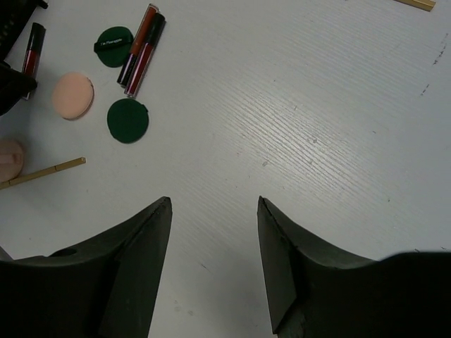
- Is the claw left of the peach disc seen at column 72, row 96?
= No.
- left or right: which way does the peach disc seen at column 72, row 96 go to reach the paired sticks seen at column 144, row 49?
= right
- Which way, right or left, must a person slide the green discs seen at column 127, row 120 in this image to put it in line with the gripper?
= right
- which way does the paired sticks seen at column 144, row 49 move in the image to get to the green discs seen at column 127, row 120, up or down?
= down
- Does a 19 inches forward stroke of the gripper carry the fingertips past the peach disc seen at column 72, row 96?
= Yes.
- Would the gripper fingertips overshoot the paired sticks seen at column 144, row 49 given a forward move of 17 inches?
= Yes.
